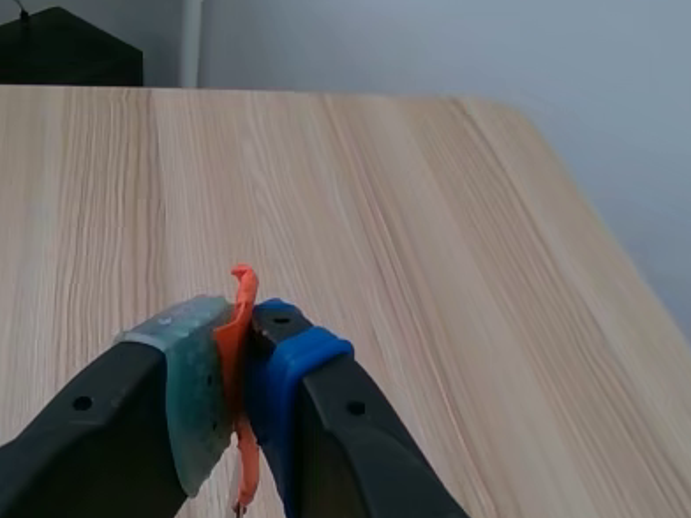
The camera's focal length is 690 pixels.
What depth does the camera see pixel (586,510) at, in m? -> about 0.424 m
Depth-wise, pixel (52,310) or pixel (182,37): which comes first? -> pixel (52,310)
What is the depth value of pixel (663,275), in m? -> about 0.924 m
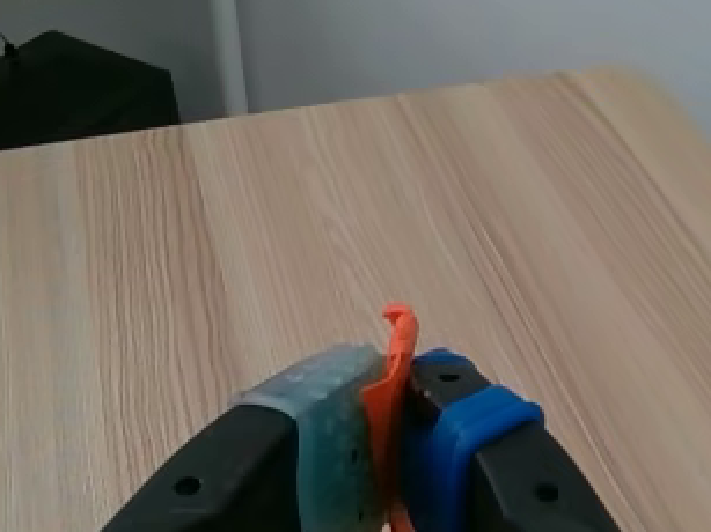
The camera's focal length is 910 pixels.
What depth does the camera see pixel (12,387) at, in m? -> about 0.537 m
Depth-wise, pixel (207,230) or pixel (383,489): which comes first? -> pixel (383,489)
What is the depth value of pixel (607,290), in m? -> about 0.575 m
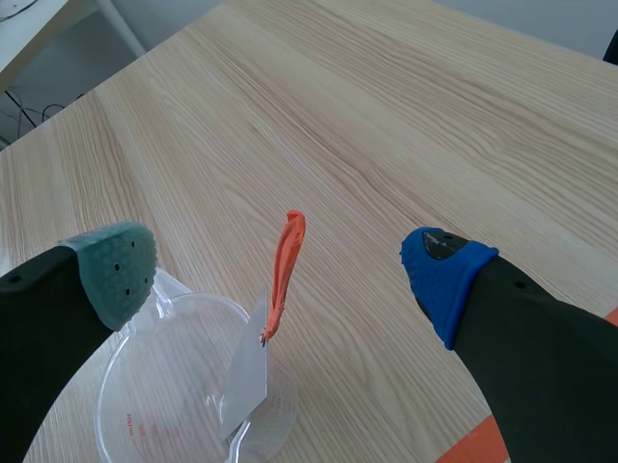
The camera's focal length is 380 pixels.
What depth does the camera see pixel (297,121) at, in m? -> about 0.395 m
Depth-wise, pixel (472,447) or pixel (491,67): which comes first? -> pixel (472,447)
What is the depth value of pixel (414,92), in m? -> about 0.367 m
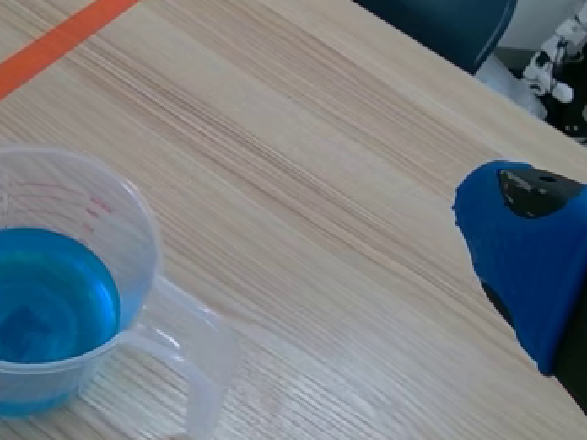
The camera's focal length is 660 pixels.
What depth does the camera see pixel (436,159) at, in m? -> about 0.470 m
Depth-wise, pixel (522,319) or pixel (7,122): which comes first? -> pixel (522,319)
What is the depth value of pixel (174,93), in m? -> about 0.411 m
